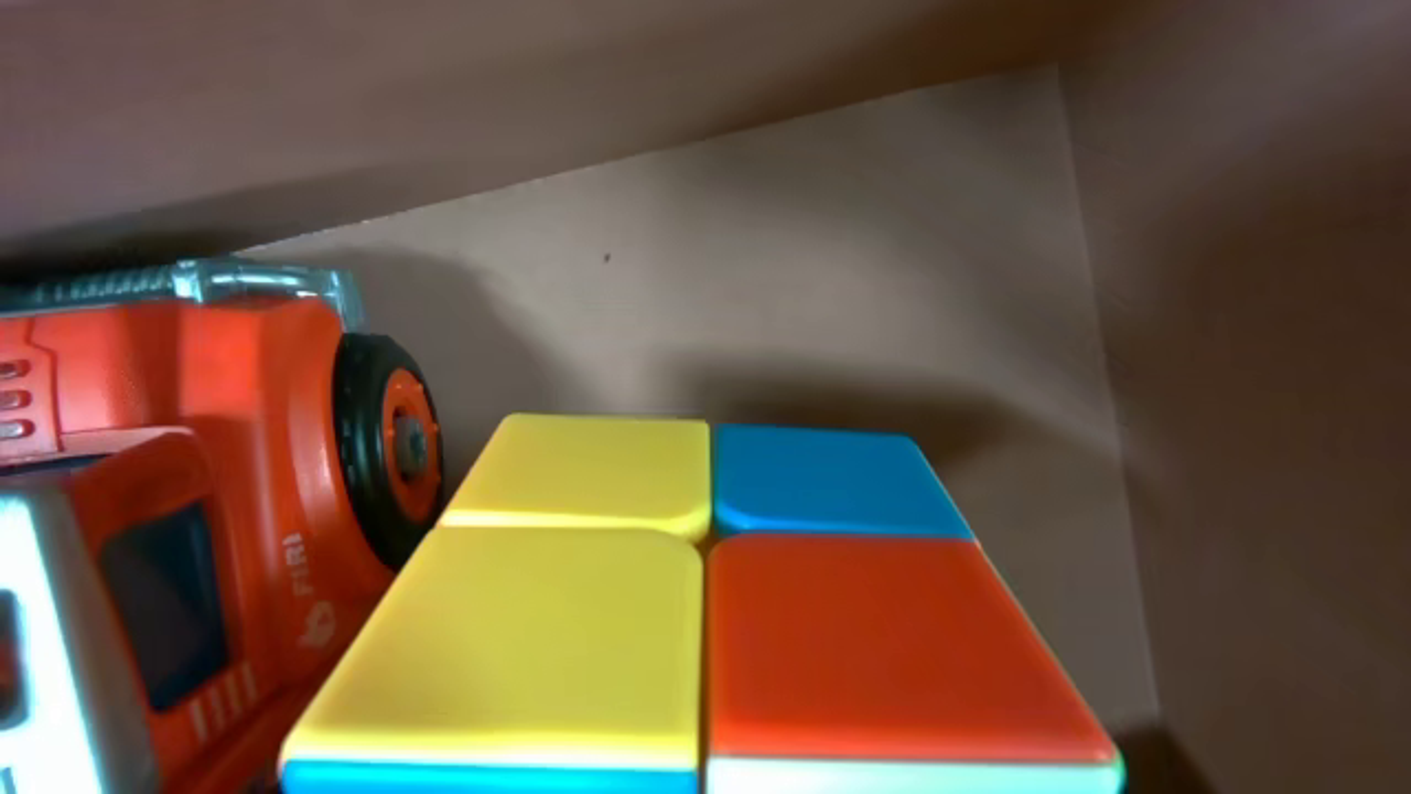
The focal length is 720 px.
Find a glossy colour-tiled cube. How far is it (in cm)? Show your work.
Location: (894, 691)
Edges: (708, 663), (1057, 663)
Size in the image = 1057 - 708 = 349 px
Actual size ≈ 2.9 cm
Distance = focal length * actual size / size in the image = 720 * 2.9 / 349 = 6.0 cm
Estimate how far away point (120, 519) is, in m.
0.067
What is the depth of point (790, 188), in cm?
12.3
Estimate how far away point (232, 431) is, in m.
0.083
